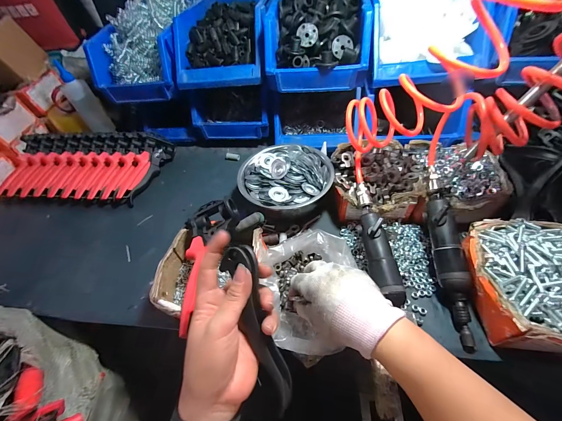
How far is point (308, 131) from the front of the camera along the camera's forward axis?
61.7 centimetres

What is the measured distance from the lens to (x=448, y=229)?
1.232ft

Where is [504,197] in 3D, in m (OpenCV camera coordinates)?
(0.359, -0.021, 0.395)

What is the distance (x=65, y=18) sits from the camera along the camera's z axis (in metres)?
0.741

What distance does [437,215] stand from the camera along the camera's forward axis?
1.216 feet

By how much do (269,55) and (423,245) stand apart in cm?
45.6

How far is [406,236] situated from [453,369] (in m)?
0.255

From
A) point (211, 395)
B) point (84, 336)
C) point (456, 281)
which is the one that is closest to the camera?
point (211, 395)

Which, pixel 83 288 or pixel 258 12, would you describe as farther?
pixel 258 12

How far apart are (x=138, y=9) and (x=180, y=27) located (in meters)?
0.140

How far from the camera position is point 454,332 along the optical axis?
34.5 cm

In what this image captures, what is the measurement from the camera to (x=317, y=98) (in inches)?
24.81

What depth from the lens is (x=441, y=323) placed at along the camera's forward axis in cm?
35.6

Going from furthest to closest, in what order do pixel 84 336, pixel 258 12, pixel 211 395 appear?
pixel 258 12 > pixel 84 336 > pixel 211 395

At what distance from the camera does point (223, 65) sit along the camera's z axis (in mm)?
546

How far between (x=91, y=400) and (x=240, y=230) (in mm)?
346

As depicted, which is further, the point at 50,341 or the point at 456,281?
the point at 50,341

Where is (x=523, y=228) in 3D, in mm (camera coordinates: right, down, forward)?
(341, 25, 347)

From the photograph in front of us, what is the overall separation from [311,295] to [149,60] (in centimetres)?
65.4

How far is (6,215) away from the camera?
57.4 centimetres

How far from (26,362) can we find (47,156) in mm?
557

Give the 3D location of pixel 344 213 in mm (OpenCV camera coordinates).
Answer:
(120, 6, 468)

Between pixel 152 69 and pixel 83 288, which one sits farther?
pixel 152 69
